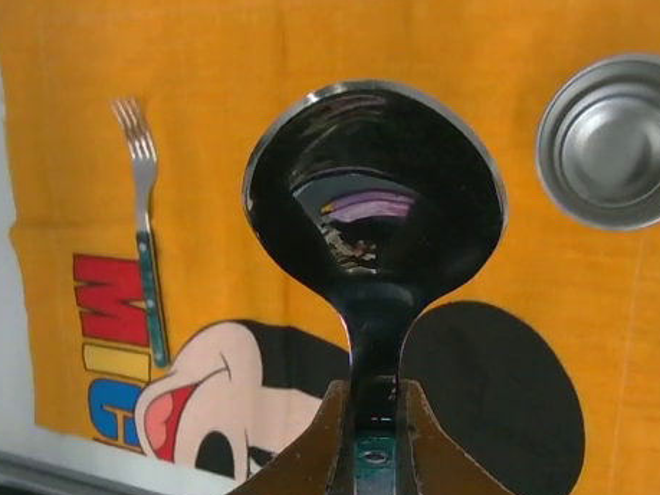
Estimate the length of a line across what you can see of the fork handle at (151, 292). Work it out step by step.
Physical size ≈ 11.4 cm
Edges: (143, 230), (162, 367)
Size in pixels = √((162 − 143)² + (367 − 230)²) = 138 px
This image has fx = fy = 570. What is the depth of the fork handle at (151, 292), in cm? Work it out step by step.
Distance from the camera = focal length × physical size ÷ size in pixels = 570 × 11.4 ÷ 138 = 47.1 cm
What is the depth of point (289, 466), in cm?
8.8
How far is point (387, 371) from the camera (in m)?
0.14
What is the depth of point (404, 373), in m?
0.40
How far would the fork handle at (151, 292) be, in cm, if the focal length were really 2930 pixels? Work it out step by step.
Distance from the camera = focal length × physical size ÷ size in pixels = 2930 × 11.4 ÷ 138 = 242.0 cm
